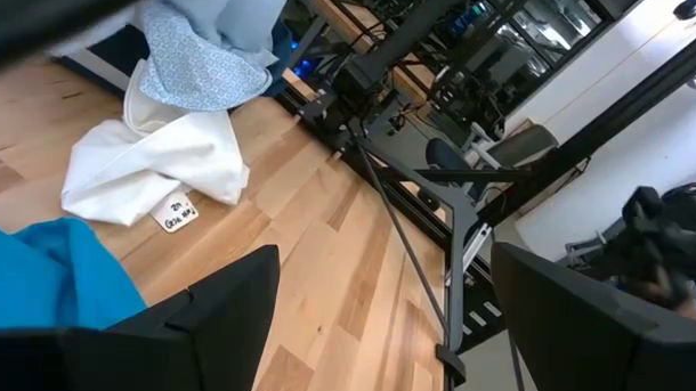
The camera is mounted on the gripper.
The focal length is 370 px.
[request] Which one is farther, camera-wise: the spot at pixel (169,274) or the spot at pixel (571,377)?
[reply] the spot at pixel (169,274)
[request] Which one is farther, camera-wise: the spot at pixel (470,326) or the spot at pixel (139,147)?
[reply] the spot at pixel (470,326)
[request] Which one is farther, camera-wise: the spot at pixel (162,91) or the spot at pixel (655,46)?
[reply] the spot at pixel (655,46)
